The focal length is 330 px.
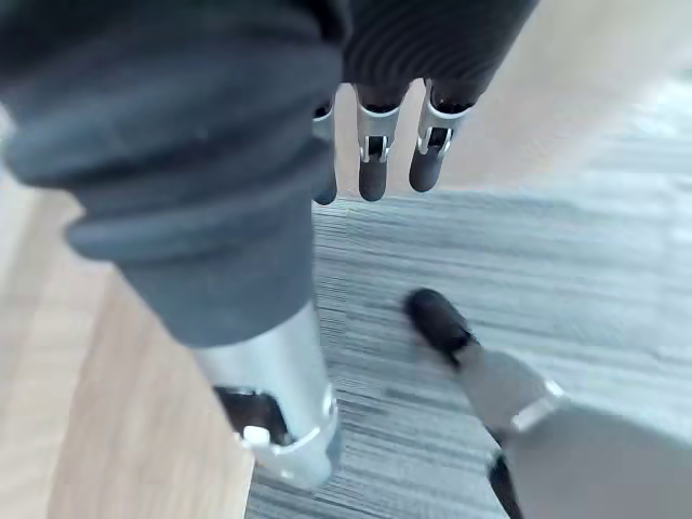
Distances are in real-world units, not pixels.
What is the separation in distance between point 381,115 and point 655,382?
0.609 metres

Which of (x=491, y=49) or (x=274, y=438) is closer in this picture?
(x=491, y=49)

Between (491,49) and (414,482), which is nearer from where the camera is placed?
(491,49)

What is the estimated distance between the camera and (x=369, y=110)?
0.378ft

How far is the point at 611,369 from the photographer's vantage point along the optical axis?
0.485 m

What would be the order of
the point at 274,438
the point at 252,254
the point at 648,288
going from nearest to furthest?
the point at 252,254 < the point at 274,438 < the point at 648,288

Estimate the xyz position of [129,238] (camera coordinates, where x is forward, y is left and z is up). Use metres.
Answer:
(0.051, 0.032, 0.005)

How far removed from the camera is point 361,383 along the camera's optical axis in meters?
0.575

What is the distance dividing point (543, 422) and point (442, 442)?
0.989ft

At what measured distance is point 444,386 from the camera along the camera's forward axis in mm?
539

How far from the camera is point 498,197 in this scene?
583 mm

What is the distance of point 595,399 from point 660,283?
0.203 m

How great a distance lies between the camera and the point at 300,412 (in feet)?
0.360

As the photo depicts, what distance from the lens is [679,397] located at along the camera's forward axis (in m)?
0.456

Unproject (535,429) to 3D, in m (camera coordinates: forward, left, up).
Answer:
(0.260, -0.158, -0.126)

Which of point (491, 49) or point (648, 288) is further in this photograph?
point (648, 288)

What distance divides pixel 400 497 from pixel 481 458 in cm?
14.2

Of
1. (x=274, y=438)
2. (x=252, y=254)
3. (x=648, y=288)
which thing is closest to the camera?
(x=252, y=254)

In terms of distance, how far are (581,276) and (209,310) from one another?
61.9 centimetres

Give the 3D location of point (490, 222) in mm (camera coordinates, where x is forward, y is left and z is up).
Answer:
(578, -271, 87)

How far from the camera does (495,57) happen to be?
0.065m

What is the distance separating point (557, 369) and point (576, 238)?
0.703 feet

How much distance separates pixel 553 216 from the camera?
1.815ft
